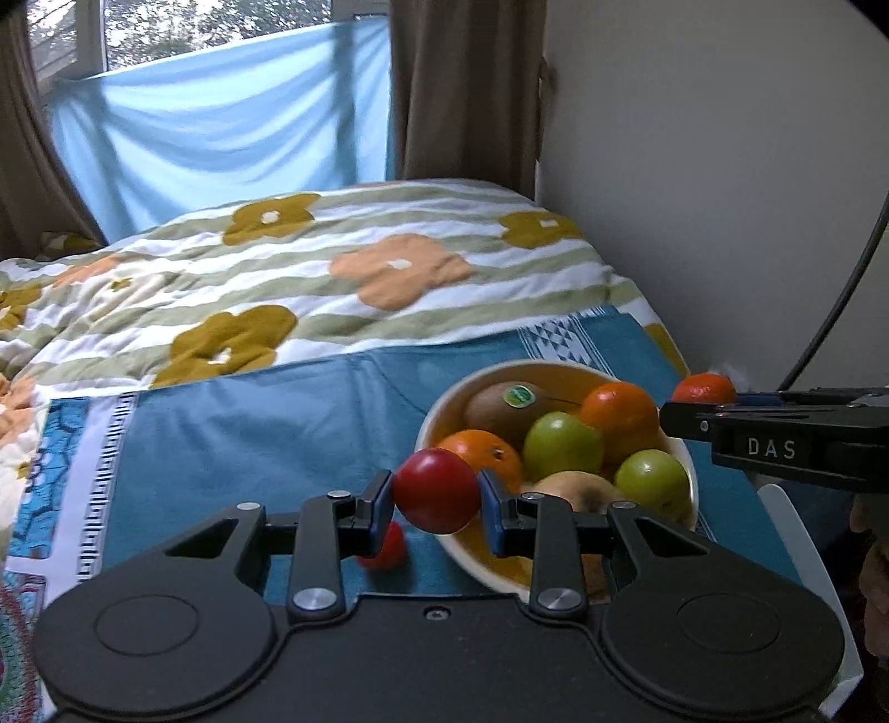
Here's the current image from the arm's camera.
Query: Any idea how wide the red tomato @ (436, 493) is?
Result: Measured across, the red tomato @ (436, 493) comes to 3.0 cm.
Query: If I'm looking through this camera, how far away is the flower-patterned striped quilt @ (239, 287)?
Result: The flower-patterned striped quilt @ (239, 287) appears at a camera distance of 78.3 cm.
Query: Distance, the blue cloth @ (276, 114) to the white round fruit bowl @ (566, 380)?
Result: The direct distance between the blue cloth @ (276, 114) and the white round fruit bowl @ (566, 380) works out to 141.0 cm.
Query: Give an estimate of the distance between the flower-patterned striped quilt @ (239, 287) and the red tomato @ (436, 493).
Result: The distance from the flower-patterned striped quilt @ (239, 287) to the red tomato @ (436, 493) is 80.8 cm.
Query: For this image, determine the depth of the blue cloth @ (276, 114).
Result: The z-distance from the camera to the blue cloth @ (276, 114) is 113.9 cm.
